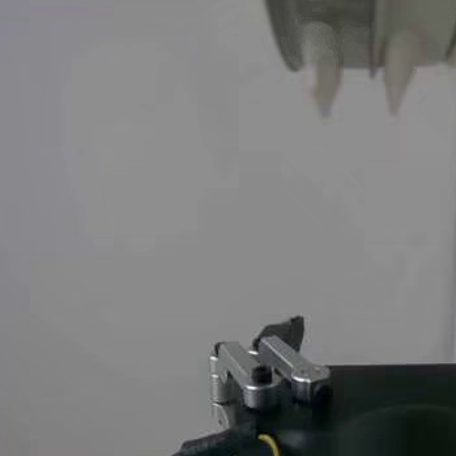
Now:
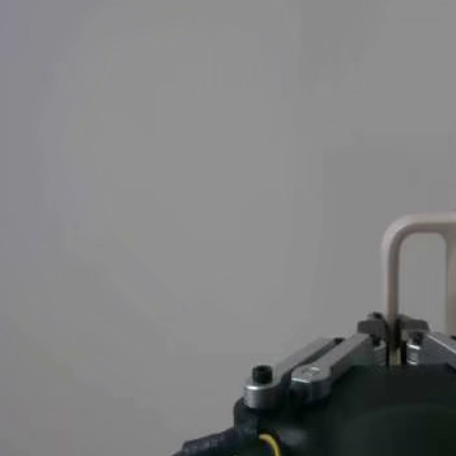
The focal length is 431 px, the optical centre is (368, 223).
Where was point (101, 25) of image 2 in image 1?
out of view
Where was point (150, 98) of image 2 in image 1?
[27, 33]
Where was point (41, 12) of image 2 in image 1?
out of view
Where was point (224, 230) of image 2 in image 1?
[95, 139]
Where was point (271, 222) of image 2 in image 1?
[135, 130]
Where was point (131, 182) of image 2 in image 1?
[13, 104]
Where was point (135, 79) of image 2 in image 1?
[12, 17]
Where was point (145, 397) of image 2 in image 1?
[33, 295]
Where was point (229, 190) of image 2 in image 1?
[98, 105]
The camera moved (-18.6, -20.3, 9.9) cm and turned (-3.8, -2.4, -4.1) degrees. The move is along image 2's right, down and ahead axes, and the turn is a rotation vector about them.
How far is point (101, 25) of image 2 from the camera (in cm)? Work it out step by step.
Same point in image 1: out of view, so can't triangulate
Estimated depth: about 52.2 cm
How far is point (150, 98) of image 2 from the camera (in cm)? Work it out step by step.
Same point in image 1: (27, 33)
Lens distortion: too large to triangulate
Estimated depth: about 52.8 cm
